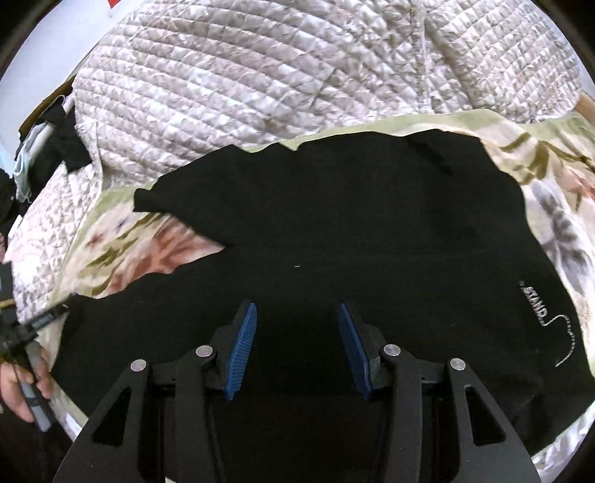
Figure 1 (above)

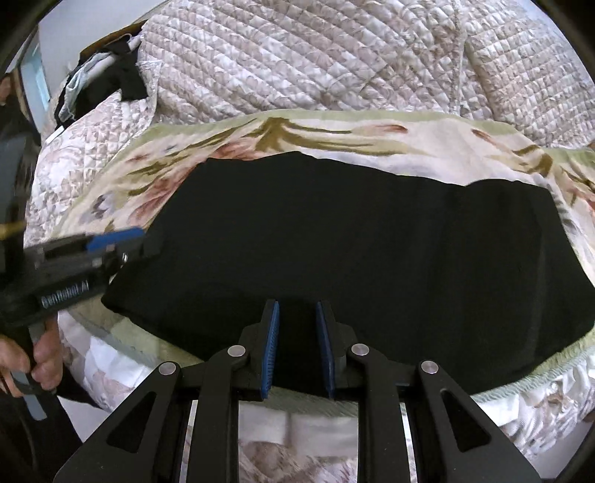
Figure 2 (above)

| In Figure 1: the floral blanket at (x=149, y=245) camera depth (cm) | 27.5 |
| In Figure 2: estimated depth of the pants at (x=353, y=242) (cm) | 15.7 |
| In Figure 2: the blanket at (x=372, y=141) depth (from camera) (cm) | 28.5 |
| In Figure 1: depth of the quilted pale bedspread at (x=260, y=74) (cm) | 31.6 |
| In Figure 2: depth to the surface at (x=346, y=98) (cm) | 40.7 |
